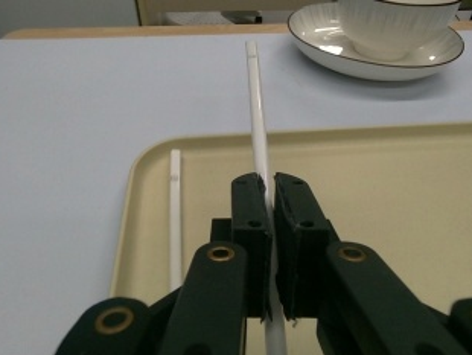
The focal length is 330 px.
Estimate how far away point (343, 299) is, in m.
0.06
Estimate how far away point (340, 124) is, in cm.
27.7
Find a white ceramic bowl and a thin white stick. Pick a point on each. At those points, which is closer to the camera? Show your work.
White ceramic bowl: at (389, 26), depth ≈ 29.8 cm
Thin white stick: at (274, 325), depth ≈ 8.6 cm
Depths: 8.6 < 29.8
Closer: thin white stick
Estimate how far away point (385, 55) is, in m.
0.33
